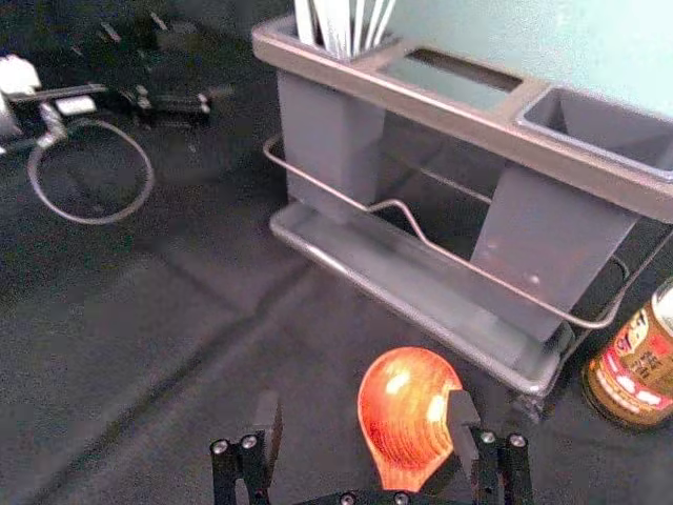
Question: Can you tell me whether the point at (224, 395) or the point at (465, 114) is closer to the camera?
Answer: The point at (465, 114) is in front.

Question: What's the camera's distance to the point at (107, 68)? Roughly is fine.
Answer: That's 12 inches.

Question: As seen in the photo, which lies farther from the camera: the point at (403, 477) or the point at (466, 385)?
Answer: The point at (466, 385) is farther.

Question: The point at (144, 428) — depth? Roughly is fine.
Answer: Its depth is about 10 inches.

